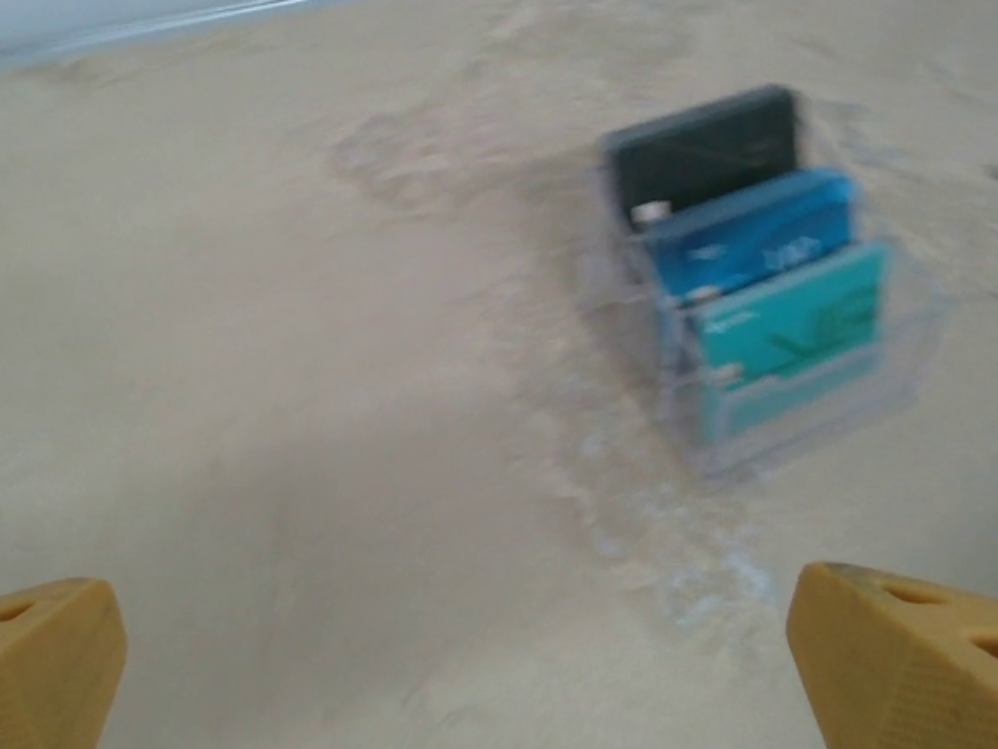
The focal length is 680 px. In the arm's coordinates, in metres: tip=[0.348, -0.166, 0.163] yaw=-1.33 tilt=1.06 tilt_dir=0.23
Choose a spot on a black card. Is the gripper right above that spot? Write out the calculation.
Black card: at (704, 147)
Where the gripper would land: (435, 721)
Gap right in the picture ≈ 0.101 m
Gap up in the picture ≈ 0.188 m
Picture right, in the arm's axes = (cos(yaw), sin(yaw)) = (cos(-1.33), sin(-1.33)) = (0.238, -0.971)
Picture up, in the arm's axes = (-sin(yaw), cos(yaw)) = (0.971, 0.238)
Move = gap right × picture right + gap up × picture up = 0.101 × (0.238, -0.971) + 0.188 × (0.971, 0.238) = (0.207, -0.053) m
Goal = tip + move = (0.348, -0.166) + (0.207, -0.053) = (0.555, -0.219) m
Length of the move = √(0.207² + (-0.053)²) = 0.214 m
Lined up (within 0.02 m)? 0.214 ≥ 0.02, so no
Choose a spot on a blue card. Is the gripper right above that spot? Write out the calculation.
Blue card: at (756, 246)
Where the gripper would land: (435, 721)
Gap right in the picture ≈ 0.119 m
Gap up in the picture ≈ 0.154 m
Picture right, in the arm's axes = (cos(yaw), sin(yaw)) = (cos(-1.33), sin(-1.33)) = (0.238, -0.971)
Picture up, in the arm's axes = (-sin(yaw), cos(yaw)) = (0.971, 0.238)
Move = gap right × picture right + gap up × picture up = 0.119 × (0.238, -0.971) + 0.154 × (0.971, 0.238) = (0.178, -0.079) m
Goal = tip + move = (0.348, -0.166) + (0.178, -0.079) = (0.526, -0.245) m
Length of the move = √(0.178² + (-0.079)²) = 0.195 m
Lined up (within 0.02 m)? 0.195 ≥ 0.02, so no
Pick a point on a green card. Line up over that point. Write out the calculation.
Green card: at (794, 315)
Where the gripper would land: (435, 721)
Gap right in the picture ≈ 0.132 m
Gap up in the picture ≈ 0.129 m
Picture right, in the arm's axes = (cos(yaw), sin(yaw)) = (cos(-1.33), sin(-1.33)) = (0.238, -0.971)
Picture up, in the arm's axes = (-sin(yaw), cos(yaw)) = (0.971, 0.238)
Move = gap right × picture right + gap up × picture up = 0.132 × (0.238, -0.971) + 0.129 × (0.971, 0.238) = (0.157, -0.097) m
Goal = tip + move = (0.348, -0.166) + (0.157, -0.097) = (0.505, -0.263) m
Length of the move = √(0.157² + (-0.097)²) = 0.185 m
Already lined up (within 0.02 m)? 0.185 ≥ 0.02, so no
